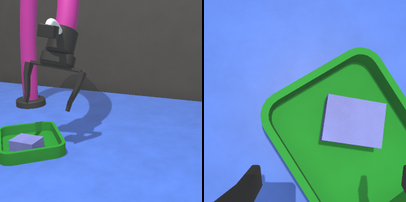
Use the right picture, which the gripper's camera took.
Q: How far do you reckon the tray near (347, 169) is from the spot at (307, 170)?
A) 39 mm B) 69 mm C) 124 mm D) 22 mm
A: A)
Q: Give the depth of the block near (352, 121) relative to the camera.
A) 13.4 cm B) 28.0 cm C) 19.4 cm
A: C)
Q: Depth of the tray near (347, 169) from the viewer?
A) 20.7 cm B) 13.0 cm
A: A)
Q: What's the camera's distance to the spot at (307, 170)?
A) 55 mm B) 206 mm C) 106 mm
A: B)
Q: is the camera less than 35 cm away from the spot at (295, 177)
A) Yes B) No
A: A)
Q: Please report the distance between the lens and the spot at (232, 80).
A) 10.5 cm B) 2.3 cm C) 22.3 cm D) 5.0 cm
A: C)
